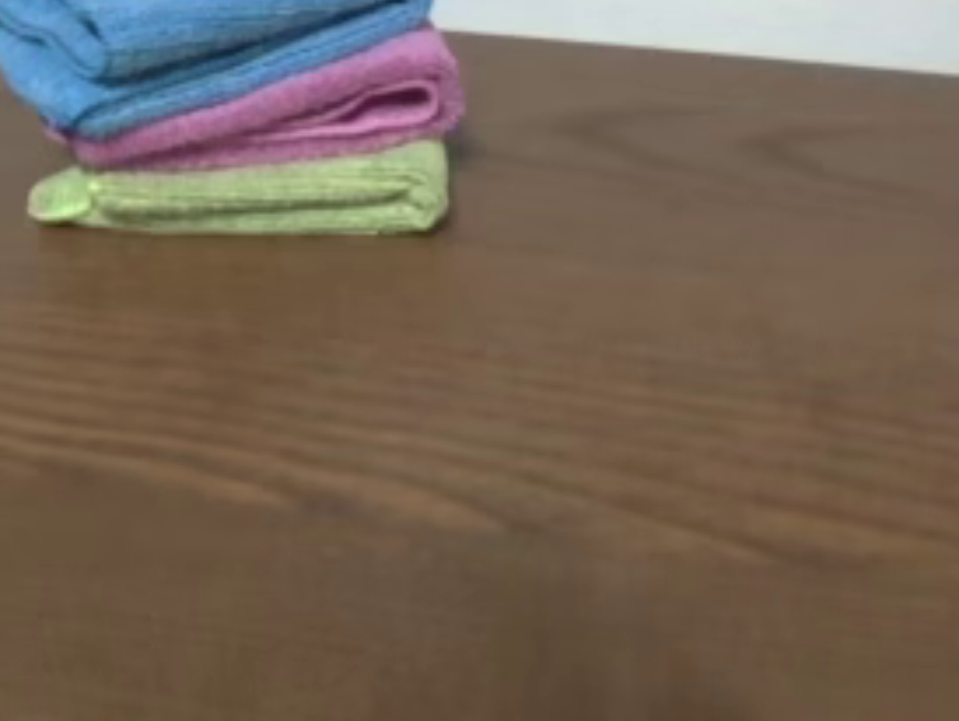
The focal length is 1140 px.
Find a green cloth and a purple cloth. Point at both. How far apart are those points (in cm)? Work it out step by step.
Green cloth: pixel (365, 194), depth ≈ 43.2 cm
Purple cloth: pixel (372, 103), depth ≈ 44.9 cm
Offset across the image ≈ 3.7 cm
Depth offset = 44.9 - 43.2 = 1.7 cm
Distance = √(offset across the image² + depth offset²) = √(3.7² + 1.7²) = 4.1 cm
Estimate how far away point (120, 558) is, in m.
0.305
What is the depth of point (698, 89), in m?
0.563
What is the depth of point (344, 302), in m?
0.405
